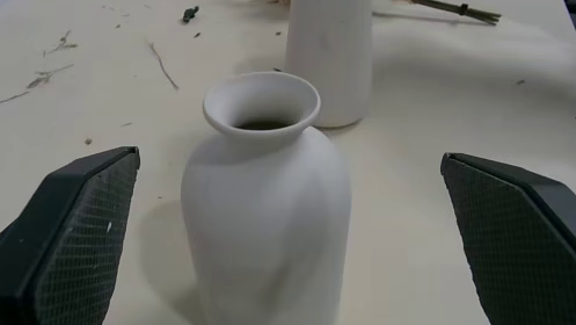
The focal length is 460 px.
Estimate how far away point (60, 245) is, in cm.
6.5
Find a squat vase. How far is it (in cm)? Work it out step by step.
Location: (264, 239)
Endpoints: (184, 219), (349, 219)
Apparent size = 349 − 184 = 165 px
True size ≈ 6.8 cm
Distance = focal length × true size / apparent size = 460 × 6.8 / 165 = 19.0 cm
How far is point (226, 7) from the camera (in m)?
0.610
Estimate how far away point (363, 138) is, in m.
0.362
